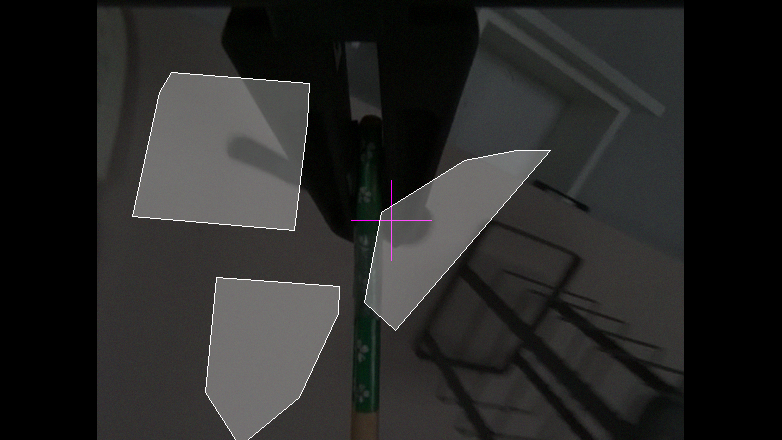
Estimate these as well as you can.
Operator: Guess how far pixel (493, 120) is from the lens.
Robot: 73.6 centimetres.
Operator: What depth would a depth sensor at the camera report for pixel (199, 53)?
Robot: 24.9 centimetres.
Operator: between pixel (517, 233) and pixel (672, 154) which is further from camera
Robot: Pixel (672, 154).
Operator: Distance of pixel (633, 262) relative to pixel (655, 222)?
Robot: 116.5 centimetres.
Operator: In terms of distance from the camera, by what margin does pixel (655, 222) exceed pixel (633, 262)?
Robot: 95.0 centimetres.
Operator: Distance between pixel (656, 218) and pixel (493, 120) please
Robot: 97.3 centimetres.
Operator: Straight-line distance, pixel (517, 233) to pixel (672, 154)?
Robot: 129.6 centimetres.
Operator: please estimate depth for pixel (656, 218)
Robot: 134.8 centimetres.
